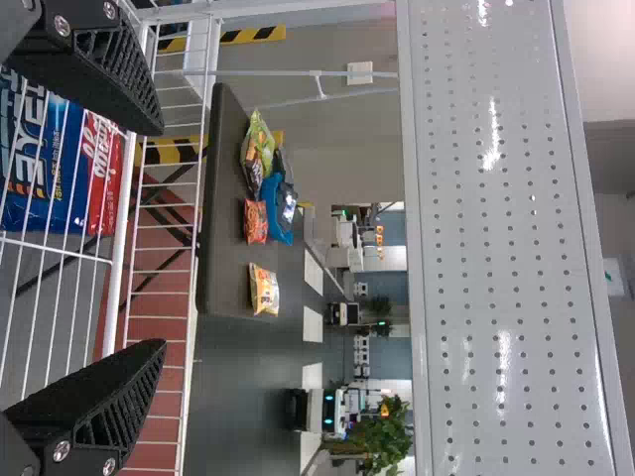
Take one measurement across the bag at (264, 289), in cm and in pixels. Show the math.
Physical size ≈ 16.2 cm
Opposite edges: (263, 269), (266, 311)
Size in the image = √((266 − 263)² + (311 − 269)²) = 42 px
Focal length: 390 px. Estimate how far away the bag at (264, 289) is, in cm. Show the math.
Depth = focal length × physical size / size in the image = 390 × 16.2 / 42 = 150.4 cm
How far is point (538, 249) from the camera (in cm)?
38.9
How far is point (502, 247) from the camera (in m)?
0.393
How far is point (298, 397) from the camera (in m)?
4.896
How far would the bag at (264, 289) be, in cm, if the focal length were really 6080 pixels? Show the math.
Depth = focal length × physical size / size in the image = 6080 × 16.2 / 42 = 2345.1 cm
